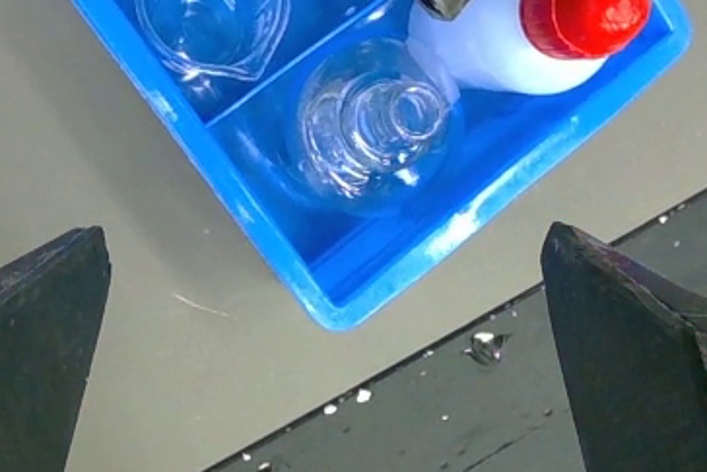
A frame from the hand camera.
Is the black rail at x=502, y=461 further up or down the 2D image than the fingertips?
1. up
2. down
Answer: 2.
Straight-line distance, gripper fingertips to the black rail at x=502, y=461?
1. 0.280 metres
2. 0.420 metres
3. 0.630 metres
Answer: 1.
